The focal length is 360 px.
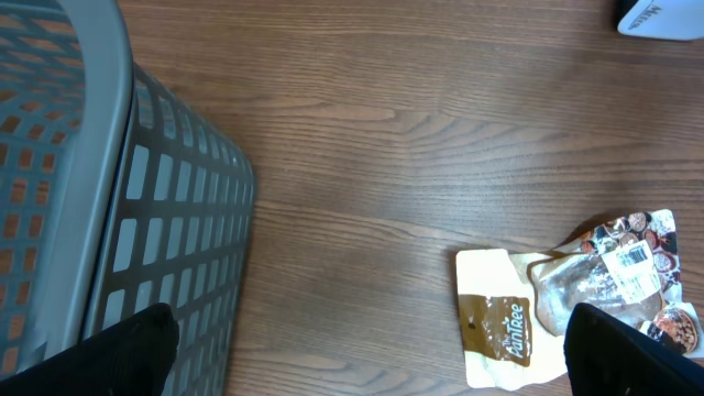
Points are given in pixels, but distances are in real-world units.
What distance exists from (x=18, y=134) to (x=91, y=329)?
1.098ft

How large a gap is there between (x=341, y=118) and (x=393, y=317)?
0.23 m

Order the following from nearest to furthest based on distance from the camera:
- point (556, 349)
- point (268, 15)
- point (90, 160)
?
point (556, 349), point (90, 160), point (268, 15)

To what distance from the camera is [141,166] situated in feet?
0.57

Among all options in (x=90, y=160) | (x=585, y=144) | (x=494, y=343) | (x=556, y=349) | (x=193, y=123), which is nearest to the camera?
(x=556, y=349)

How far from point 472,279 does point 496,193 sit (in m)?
0.10

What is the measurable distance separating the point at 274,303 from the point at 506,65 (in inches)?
14.62

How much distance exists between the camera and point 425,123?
1.307ft

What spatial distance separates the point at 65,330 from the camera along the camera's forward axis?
0.436 feet

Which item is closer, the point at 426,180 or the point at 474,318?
the point at 474,318

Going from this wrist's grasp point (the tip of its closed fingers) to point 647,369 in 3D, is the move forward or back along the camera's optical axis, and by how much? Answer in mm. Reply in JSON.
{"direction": "back", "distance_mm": 36}

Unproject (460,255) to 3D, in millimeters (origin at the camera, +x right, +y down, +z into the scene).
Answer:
(107, 56, 357)

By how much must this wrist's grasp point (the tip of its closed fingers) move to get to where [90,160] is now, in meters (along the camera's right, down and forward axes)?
(-0.101, -0.049, 0.043)

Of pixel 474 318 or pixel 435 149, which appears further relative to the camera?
pixel 435 149

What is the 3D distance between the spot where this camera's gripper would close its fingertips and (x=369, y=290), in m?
0.31

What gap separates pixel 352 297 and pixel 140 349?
1.079 feet

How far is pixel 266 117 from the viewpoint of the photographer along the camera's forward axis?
0.42m

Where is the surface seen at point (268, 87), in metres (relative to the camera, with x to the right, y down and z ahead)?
(-0.099, -0.132, 0.421)

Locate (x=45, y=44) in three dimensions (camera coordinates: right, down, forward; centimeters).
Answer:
(-21.5, -10.8, 24.8)

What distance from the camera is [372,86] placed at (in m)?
0.41

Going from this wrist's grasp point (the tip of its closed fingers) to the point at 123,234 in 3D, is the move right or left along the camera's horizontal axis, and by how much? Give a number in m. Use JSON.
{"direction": "left", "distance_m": 0.107}

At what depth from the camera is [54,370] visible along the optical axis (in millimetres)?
61

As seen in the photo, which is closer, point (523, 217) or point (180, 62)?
point (523, 217)

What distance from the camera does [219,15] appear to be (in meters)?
0.43

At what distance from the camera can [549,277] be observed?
1.170ft

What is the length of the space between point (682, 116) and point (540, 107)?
142 mm

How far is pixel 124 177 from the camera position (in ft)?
0.51
